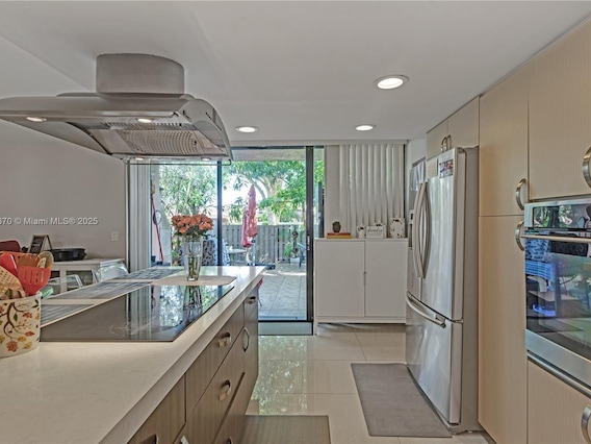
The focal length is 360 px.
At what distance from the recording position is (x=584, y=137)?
54.4 inches

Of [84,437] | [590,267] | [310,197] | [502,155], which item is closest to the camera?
[84,437]

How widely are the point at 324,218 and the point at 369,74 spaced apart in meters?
2.74

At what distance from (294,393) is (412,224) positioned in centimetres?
161

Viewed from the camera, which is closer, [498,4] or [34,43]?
[498,4]

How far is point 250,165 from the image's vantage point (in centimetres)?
480

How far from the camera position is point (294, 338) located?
13.6 ft

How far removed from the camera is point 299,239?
4867 millimetres

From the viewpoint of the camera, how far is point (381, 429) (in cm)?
234

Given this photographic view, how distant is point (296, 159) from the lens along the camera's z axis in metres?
4.82

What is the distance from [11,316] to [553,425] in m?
2.05

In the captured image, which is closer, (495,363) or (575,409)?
(575,409)

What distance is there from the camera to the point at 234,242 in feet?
16.0

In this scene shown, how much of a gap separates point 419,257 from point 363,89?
1.29 metres

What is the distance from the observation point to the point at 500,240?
2.01 m

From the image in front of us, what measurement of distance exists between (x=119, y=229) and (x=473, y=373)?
13.9ft

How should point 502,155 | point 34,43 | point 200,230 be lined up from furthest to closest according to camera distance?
point 200,230 → point 502,155 → point 34,43

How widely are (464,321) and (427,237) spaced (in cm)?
63

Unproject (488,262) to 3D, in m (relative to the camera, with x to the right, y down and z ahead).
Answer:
(1.15, 0.24, 2.15)

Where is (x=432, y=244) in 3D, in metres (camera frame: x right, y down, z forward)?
(0.97, 0.16, 2.56)

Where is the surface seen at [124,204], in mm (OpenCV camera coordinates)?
(-2199, -221, 4681)

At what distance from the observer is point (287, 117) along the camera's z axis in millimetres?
3008

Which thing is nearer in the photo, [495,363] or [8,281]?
[8,281]
